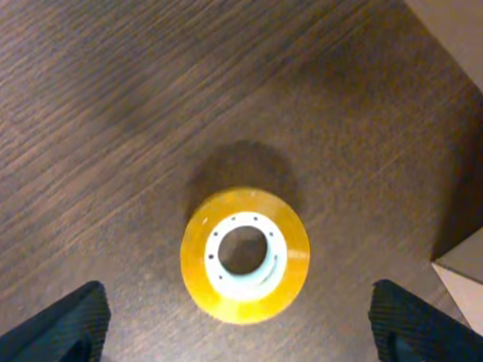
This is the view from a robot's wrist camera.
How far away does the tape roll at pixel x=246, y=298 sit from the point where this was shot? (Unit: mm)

138 mm

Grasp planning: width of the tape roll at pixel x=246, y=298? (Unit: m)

0.054 m

